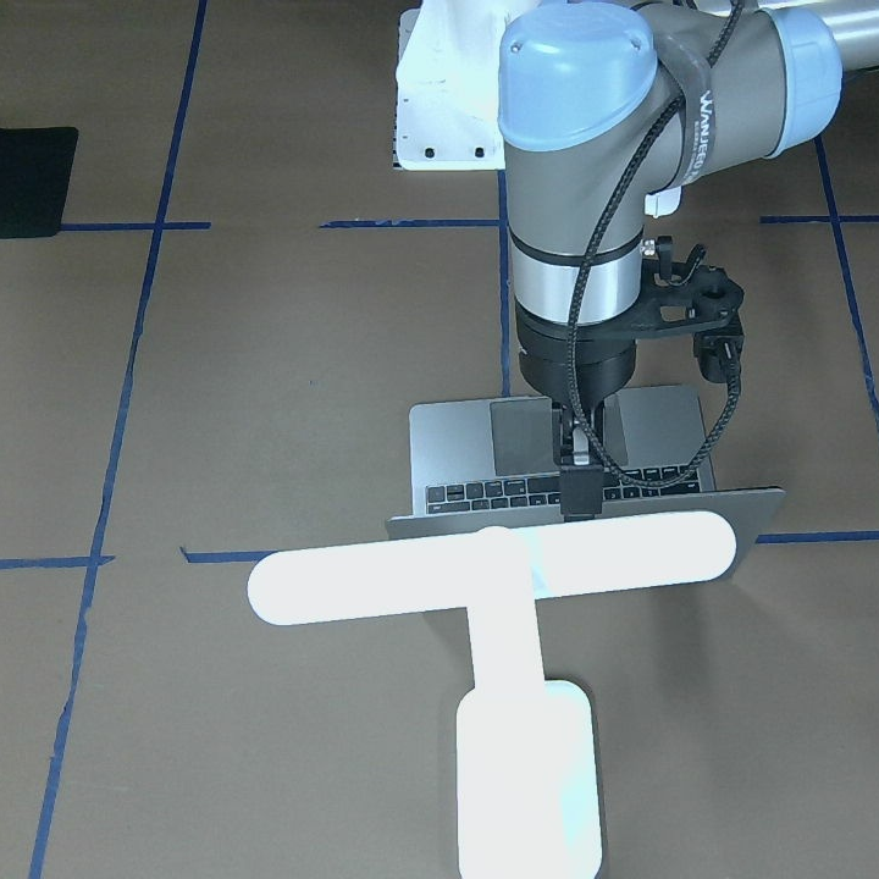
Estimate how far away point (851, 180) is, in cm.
105.7
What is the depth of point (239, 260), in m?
0.96
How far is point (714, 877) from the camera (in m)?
0.72
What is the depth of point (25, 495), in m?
0.84
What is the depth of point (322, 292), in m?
0.95
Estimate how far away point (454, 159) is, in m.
1.02
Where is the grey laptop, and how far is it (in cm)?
(484, 464), 86.1 cm
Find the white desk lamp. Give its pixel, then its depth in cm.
(530, 747), 43.5 cm
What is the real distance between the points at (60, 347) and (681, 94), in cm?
77.4
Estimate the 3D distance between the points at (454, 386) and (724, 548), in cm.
48.8
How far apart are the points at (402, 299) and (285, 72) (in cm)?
38.2
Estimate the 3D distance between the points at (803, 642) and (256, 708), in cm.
51.3
